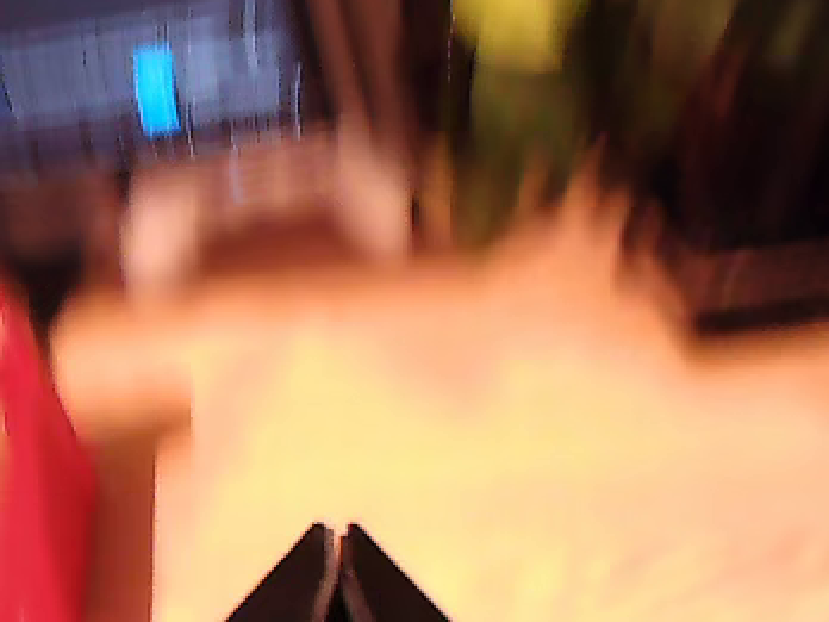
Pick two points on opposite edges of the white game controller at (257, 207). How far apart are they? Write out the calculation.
Actual size: about 15.1 cm
Endpoints: (123, 227), (411, 186)
Size in the image = sqrt((411 - 123)^2 + (227 - 186)^2) = 291 px
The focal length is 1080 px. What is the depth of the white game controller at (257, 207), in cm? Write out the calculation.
Distance from the camera = focal length * actual size / size in the image = 1080 * 15.1 / 291 = 56.0 cm
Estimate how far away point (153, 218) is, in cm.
56.1
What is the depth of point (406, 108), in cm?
53.6
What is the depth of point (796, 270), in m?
0.410
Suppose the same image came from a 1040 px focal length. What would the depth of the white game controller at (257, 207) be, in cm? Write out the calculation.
Distance from the camera = focal length * actual size / size in the image = 1040 * 15.1 / 291 = 54.0 cm
